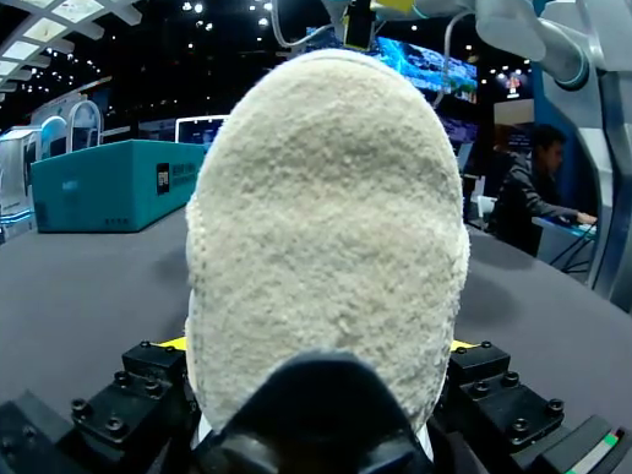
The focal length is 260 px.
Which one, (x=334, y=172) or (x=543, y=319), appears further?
(x=543, y=319)

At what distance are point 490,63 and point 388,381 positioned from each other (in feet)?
16.636

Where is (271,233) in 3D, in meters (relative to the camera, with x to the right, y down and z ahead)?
(-0.008, -0.001, 0.048)

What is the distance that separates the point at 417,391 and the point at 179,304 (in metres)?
0.180

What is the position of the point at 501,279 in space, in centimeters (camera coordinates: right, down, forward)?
(20.3, 4.7, 22.9)

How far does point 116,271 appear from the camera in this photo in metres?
0.209

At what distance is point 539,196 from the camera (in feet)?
3.172

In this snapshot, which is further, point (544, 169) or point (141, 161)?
point (544, 169)

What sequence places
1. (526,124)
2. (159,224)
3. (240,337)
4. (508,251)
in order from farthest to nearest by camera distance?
(526,124), (159,224), (508,251), (240,337)

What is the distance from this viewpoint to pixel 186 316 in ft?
0.527

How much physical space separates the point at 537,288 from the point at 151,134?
5.876m

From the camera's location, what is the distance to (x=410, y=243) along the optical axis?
4.9 centimetres

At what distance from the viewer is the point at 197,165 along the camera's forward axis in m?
0.593

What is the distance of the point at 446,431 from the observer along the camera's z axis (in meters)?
0.058

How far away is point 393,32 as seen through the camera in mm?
3338

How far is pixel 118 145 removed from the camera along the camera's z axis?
0.919 feet

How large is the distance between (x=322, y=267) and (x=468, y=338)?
6.03 inches

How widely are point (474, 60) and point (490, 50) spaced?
1.370 ft

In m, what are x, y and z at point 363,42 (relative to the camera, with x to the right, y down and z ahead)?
(0.039, -0.173, 0.179)

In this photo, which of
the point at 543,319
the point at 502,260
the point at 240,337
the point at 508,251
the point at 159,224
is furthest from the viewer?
the point at 159,224

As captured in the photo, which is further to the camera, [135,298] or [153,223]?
[153,223]

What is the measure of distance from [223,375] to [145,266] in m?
0.240

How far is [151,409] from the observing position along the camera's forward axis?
0.043 meters
